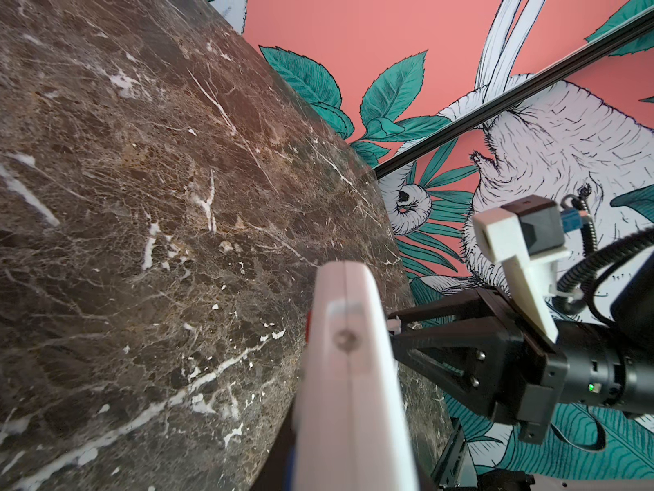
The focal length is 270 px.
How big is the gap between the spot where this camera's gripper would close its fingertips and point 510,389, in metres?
0.159

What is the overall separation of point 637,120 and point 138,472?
3.389 feet

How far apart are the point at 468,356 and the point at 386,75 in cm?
63.9

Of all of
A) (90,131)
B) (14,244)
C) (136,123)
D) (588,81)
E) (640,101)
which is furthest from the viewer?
(588,81)

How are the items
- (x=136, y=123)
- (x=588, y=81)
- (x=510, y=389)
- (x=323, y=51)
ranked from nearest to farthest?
1. (x=510, y=389)
2. (x=136, y=123)
3. (x=323, y=51)
4. (x=588, y=81)

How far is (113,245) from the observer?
0.200 metres

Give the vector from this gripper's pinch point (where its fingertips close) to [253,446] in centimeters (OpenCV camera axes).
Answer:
(-6.4, 10.7, 14.0)

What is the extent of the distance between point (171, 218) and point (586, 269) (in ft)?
1.036

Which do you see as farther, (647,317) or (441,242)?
(441,242)

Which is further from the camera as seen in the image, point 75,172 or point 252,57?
point 252,57

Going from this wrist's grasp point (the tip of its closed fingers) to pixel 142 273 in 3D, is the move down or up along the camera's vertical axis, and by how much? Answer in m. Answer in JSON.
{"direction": "up", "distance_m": 0.029}

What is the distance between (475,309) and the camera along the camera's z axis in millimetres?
225

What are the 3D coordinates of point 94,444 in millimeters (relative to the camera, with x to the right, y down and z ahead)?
(-128, 102, 161)

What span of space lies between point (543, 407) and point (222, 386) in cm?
23.0

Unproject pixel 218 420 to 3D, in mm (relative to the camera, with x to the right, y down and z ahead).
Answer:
(-83, 125, 219)

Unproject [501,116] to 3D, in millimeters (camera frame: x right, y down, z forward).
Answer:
(520, -357, 783)

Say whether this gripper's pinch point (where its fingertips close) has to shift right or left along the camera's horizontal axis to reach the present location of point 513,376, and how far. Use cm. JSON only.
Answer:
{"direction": "right", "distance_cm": 12.3}

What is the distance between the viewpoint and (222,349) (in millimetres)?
243

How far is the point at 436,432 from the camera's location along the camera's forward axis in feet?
1.864

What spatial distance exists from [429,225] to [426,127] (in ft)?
0.925

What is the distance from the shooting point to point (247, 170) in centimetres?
35.1

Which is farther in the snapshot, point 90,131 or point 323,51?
point 323,51

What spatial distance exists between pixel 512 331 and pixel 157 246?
0.889ft

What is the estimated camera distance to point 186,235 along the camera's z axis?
0.250m

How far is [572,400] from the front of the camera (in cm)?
19.2

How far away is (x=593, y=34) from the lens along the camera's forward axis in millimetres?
651

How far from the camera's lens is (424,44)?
0.594 metres
